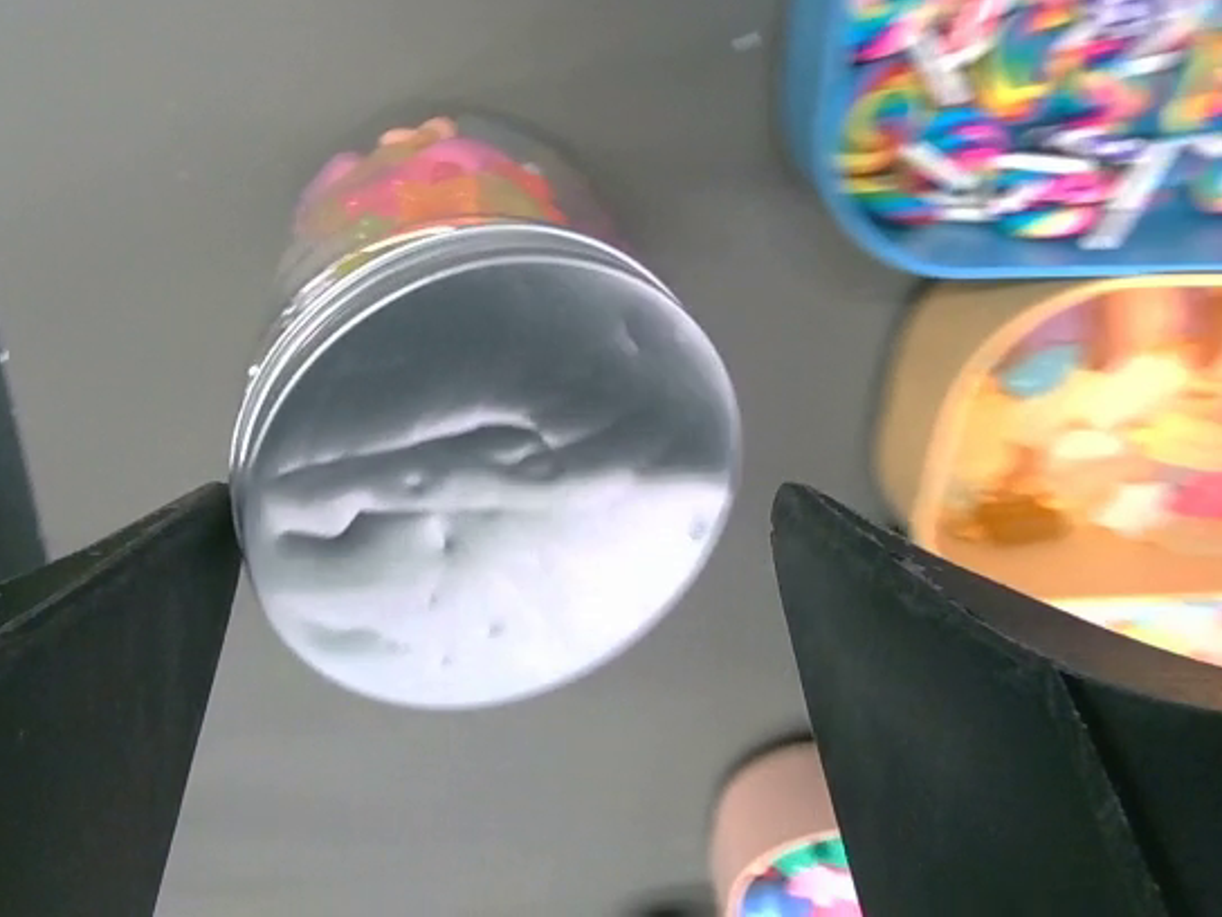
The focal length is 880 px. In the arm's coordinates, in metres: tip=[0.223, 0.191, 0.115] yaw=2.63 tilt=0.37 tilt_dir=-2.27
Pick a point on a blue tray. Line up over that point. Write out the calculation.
Blue tray: at (1175, 237)
Where the gripper would land: (507, 504)
Offset right in the picture ≈ 0.165 m
Offset up in the picture ≈ 0.020 m
Picture right, in the arm's axes = (cos(yaw), sin(yaw)) = (cos(2.63), sin(2.63)) = (-0.872, 0.490)
Picture up, in the arm's axes = (-sin(yaw), cos(yaw)) = (-0.490, -0.872)
Move = offset right × picture right + offset up × picture up = 0.165 × (-0.872, 0.490) + 0.020 × (-0.490, -0.872) = (-0.154, 0.063) m
New position = tip + move = (0.223, 0.191) + (-0.154, 0.063) = (0.069, 0.254) m
Distance to move = √((-0.154)² + 0.063²) = 0.166 m
Lined up before the move (within 0.02 m)? 0.166 ≥ 0.02, so no
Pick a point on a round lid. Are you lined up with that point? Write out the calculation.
Round lid: at (481, 491)
Where the gripper would land: (507, 504)
Offset right in the picture ≈ -0.004 m
Offset up in the picture ≈ 0.008 m
Picture right, in the arm's axes = (cos(yaw), sin(yaw)) = (cos(2.63), sin(2.63)) = (-0.872, 0.490)
Picture up, in the arm's axes = (-sin(yaw), cos(yaw)) = (-0.490, -0.872)
Move = offset right × picture right + offset up × picture up = -0.004 × (-0.872, 0.490) + 0.008 × (-0.490, -0.872) = (0.000, -0.009) m
New position = tip + move = (0.223, 0.191) + (0.000, -0.009) = (0.223, 0.182) m
Distance to move = √(0.000² + (-0.009)²) = 0.009 m
Lined up (within 0.02 m)? 0.009 < 0.02, so yes
